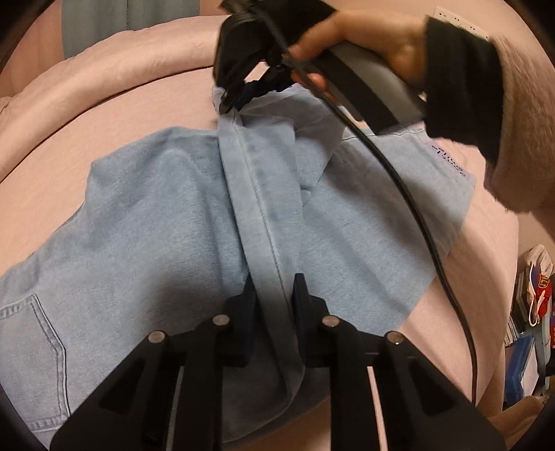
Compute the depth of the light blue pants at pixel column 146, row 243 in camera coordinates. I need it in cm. 12.6 centimeters from the camera.
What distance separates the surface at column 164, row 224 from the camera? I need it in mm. Its depth is about 133 millimeters.
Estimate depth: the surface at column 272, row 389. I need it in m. Somewhere near 0.095 meters.
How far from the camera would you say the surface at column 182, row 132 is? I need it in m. About 0.176 meters from the camera.
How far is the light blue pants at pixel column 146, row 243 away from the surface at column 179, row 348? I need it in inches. I'd say 3.4 inches.
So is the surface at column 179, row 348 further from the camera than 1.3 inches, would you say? Yes
